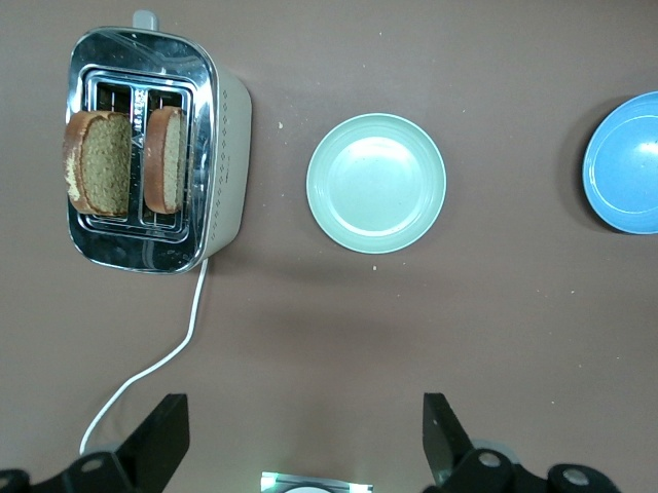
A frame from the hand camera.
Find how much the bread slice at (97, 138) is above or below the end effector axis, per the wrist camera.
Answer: 152 millimeters up
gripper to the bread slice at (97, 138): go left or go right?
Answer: Left
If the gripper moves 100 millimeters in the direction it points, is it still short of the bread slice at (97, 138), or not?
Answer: Yes
